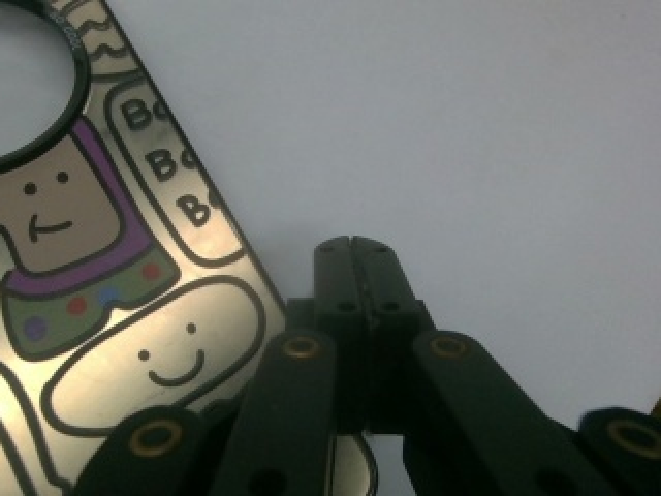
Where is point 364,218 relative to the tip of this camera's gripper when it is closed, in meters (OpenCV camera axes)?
(0.006, -0.016, 0.016)

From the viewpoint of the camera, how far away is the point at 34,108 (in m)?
0.115

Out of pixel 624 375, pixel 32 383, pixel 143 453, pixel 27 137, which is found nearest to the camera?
pixel 143 453

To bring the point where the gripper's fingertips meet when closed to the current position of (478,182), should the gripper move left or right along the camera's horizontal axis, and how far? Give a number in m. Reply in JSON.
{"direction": "right", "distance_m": 0.043}

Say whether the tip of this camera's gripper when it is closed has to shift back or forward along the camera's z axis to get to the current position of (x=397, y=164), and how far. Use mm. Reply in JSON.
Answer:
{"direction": "forward", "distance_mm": 25}

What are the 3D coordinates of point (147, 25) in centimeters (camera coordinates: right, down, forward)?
(-5.5, -6.7, 13.2)

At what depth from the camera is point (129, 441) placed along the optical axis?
0.054 metres

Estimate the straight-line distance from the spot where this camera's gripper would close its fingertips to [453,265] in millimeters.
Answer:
37

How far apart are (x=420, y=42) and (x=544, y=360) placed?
4.40 inches

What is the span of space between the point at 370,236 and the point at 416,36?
0.080 meters

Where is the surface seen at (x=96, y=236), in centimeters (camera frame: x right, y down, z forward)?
(-5.8, -0.3, 10.7)

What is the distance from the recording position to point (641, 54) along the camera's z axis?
189 millimetres

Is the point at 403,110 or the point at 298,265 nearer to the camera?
the point at 298,265

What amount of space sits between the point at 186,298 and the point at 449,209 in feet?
0.275

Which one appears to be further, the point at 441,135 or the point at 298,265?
the point at 441,135

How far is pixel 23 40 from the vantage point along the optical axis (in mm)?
121

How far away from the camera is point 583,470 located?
0.049 m

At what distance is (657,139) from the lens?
17.5cm

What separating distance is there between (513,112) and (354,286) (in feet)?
0.366

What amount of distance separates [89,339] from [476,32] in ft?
0.534

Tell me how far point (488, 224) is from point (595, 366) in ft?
0.170

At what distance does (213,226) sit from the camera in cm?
10.3

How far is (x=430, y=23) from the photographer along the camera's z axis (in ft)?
0.534

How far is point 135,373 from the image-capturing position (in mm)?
83

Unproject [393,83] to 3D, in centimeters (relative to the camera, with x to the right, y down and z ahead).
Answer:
(2.1, -5.4, 14.9)

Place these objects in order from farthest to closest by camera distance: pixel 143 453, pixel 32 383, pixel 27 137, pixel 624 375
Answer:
pixel 624 375, pixel 27 137, pixel 32 383, pixel 143 453
